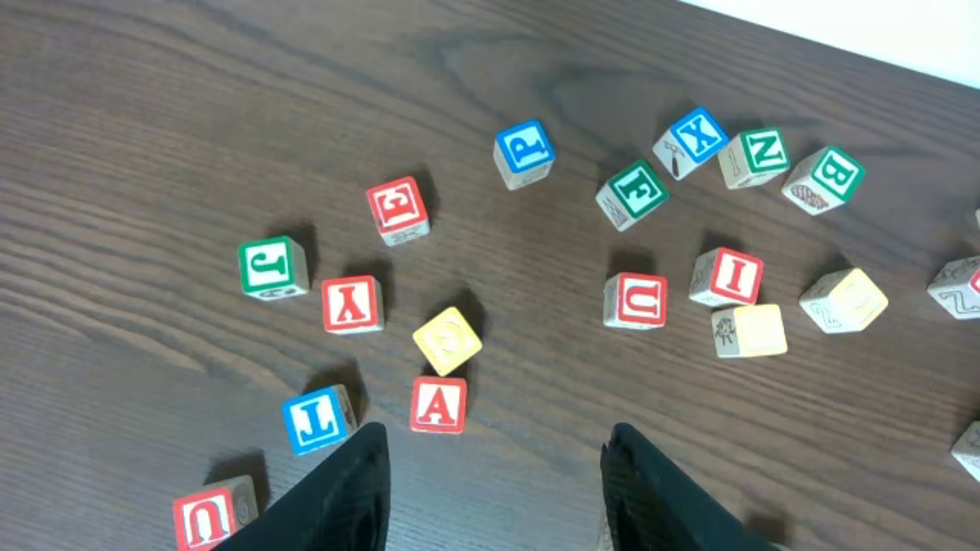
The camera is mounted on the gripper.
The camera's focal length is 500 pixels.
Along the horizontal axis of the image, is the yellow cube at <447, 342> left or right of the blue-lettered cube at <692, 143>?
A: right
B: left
B
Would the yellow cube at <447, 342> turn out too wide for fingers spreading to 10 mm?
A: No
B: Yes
B
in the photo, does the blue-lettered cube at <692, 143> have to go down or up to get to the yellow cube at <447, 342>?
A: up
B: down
B
